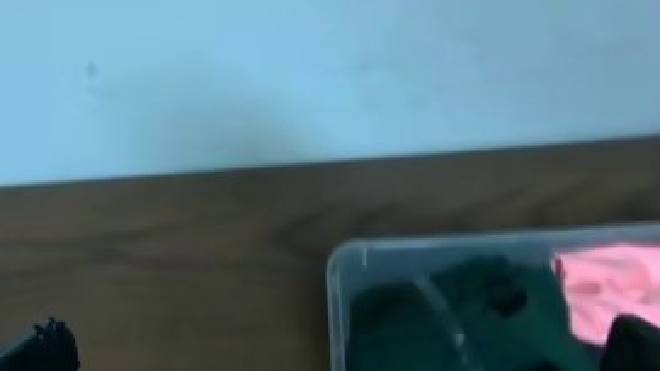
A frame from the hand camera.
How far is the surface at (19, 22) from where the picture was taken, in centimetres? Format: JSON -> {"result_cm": 49.5}
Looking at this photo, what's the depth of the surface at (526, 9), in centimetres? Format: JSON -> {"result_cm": 52.7}
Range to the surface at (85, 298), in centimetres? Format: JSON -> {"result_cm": 58.0}
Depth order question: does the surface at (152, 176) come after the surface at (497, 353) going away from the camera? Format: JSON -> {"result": true}
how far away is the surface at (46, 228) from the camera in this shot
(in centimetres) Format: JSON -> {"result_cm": 63.3}
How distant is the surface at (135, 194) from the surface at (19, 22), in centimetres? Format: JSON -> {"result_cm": 23.5}
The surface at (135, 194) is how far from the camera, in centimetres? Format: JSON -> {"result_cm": 65.9}
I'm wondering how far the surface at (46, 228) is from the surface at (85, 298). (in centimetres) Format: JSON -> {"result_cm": 11.2}
